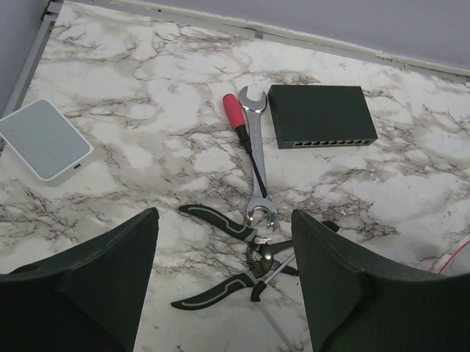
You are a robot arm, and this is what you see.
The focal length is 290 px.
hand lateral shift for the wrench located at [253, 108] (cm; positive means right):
3.2
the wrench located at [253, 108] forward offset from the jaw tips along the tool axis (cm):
28.9
